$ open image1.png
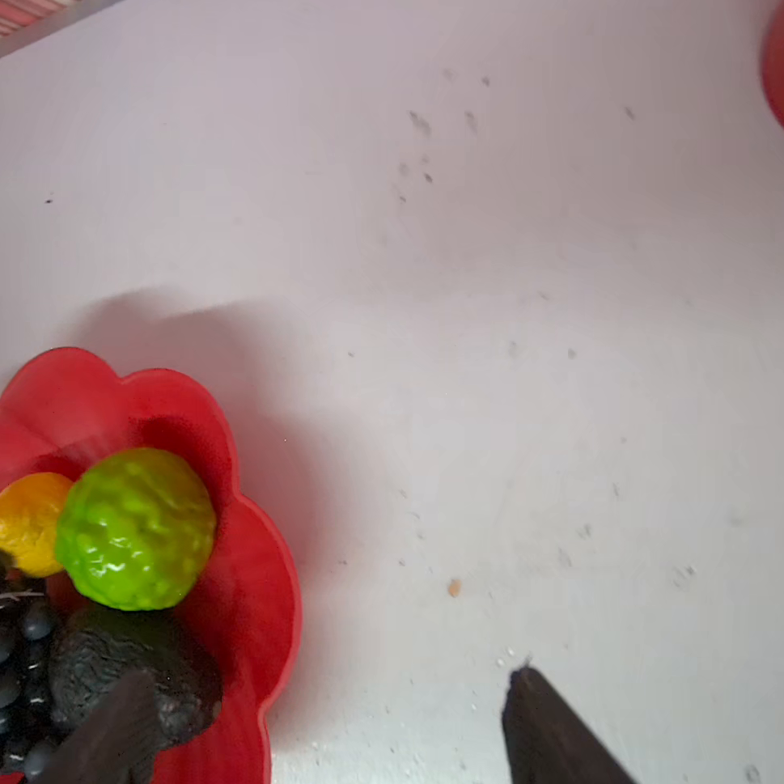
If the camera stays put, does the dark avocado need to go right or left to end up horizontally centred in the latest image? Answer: right
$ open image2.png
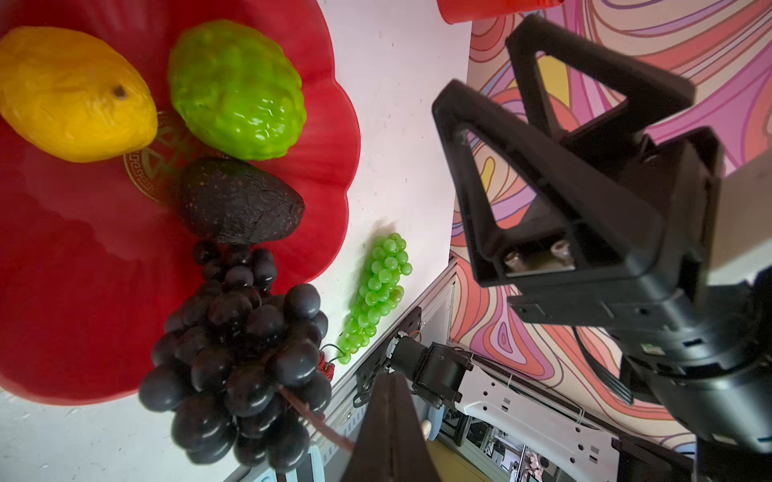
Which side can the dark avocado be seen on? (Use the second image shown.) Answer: left
